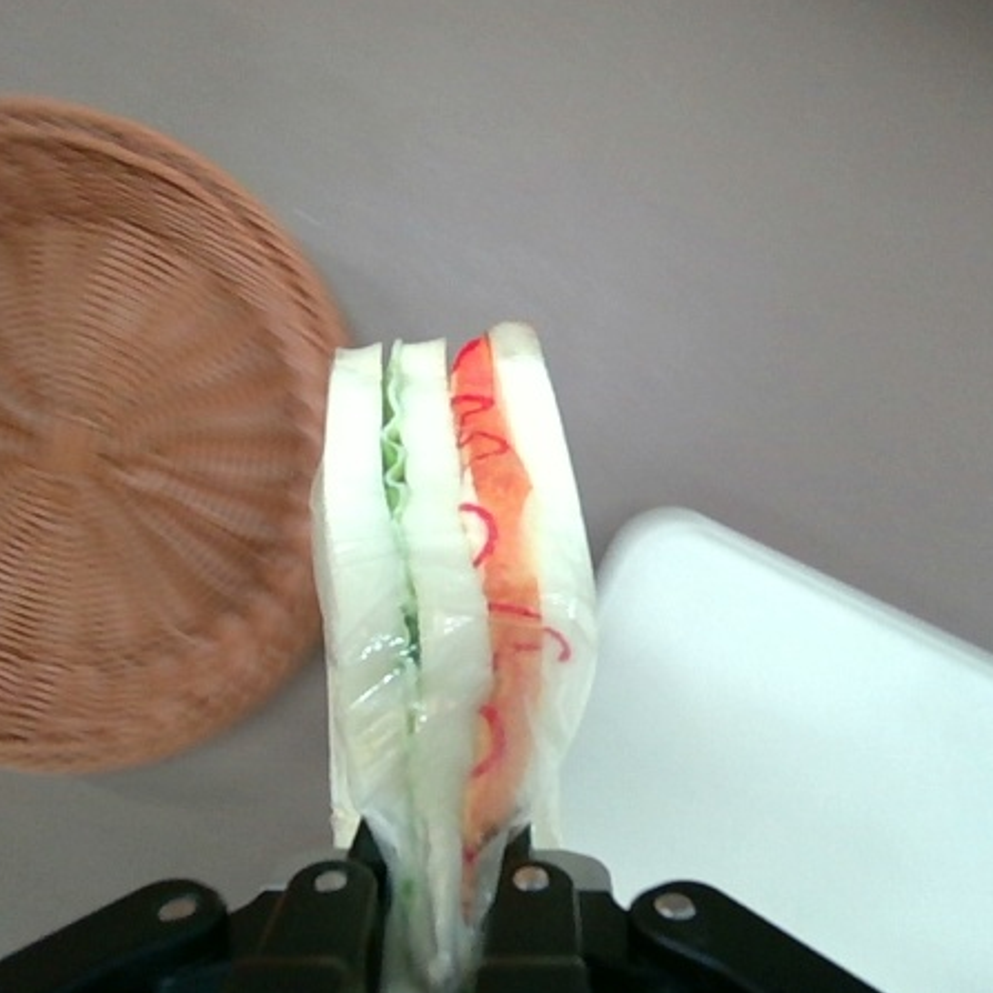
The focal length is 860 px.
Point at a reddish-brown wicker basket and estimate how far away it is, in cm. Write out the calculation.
Position in the image: (41, 434)
Opposite edges: (75, 107), (75, 769)
Apparent span = 769 - 107 = 662 px
True span ≈ 29.0 cm
Distance from the camera = focal length · true span / apparent span = 860 · 29.0 / 662 = 37.7 cm
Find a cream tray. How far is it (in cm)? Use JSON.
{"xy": [849, 769], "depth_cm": 45.8}
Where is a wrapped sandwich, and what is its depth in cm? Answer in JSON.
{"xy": [449, 592], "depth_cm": 16.1}
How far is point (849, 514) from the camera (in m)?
0.446
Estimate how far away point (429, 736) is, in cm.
14.6
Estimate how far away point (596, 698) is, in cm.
45.0
